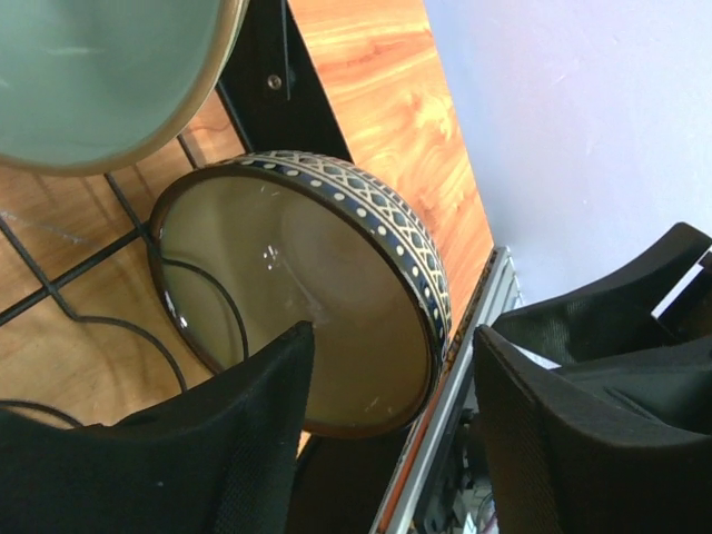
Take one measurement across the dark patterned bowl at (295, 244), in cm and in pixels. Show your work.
Actual size ~ 11.1 cm
Edge pixels: (165, 191), (439, 367)
Apparent size = sqrt((439 - 165)**2 + (367 - 191)**2) = 326 px
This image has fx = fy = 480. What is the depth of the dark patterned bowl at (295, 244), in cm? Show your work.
Depth = focal length * actual size / apparent size = 480 * 11.1 / 326 = 16.3 cm
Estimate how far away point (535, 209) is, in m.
0.624
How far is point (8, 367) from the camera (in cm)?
14.5
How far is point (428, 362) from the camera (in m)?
0.159
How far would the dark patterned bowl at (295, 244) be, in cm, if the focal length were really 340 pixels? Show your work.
Depth = focal length * actual size / apparent size = 340 * 11.1 / 326 = 11.6 cm
